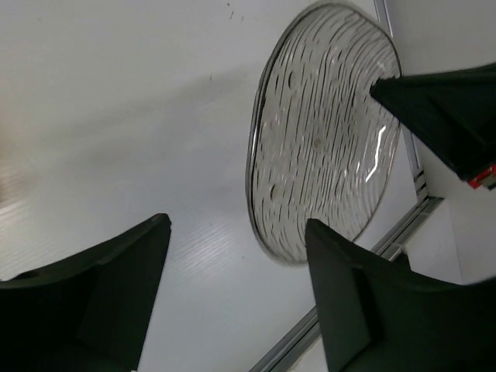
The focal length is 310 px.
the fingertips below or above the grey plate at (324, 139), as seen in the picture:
below
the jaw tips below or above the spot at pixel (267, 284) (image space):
above
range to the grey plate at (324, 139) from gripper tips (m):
0.078
